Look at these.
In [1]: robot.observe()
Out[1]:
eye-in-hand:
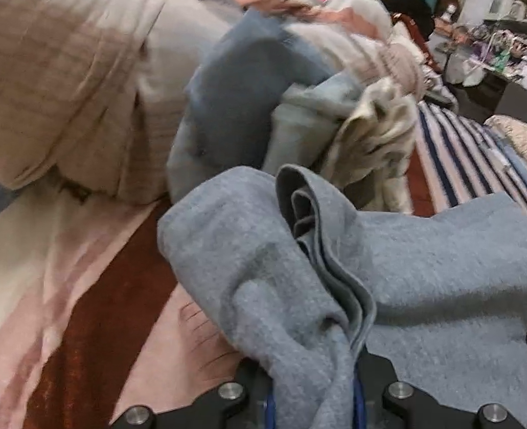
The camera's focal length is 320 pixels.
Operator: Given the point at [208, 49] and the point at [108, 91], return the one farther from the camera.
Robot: the point at [208, 49]
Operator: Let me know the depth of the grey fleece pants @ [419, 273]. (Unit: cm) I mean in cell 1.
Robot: approx. 13.6 centimeters
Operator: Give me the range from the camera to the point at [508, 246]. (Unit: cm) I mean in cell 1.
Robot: approx. 15.5 centimeters
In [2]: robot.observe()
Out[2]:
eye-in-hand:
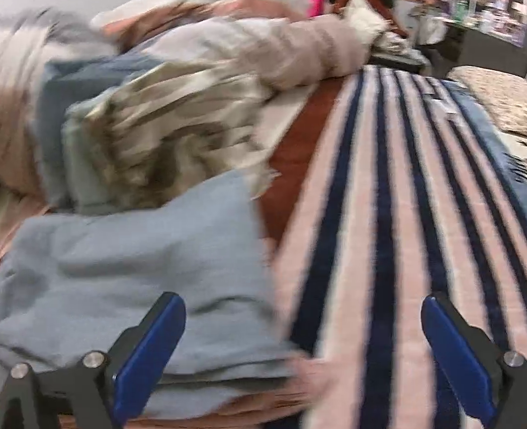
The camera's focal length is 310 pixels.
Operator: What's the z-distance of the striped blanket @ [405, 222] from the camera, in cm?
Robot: approx. 38.9 centimeters
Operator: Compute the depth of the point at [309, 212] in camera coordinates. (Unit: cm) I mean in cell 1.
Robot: approx. 11.6 centimeters
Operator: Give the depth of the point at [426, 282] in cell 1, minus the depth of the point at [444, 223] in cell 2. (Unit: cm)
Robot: -25.6 centimeters
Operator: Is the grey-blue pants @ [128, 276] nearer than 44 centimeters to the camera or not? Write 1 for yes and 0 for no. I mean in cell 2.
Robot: 1
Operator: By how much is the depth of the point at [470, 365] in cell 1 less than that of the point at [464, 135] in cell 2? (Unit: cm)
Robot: 51.7 centimeters
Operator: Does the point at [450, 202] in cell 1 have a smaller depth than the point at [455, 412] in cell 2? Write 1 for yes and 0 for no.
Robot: 0
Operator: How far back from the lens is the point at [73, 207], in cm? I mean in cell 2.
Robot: approx. 33.4 centimeters
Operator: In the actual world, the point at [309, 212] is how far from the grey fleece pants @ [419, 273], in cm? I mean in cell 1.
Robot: approx. 6.8 centimeters
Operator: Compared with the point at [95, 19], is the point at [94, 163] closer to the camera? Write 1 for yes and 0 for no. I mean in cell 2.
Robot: 1
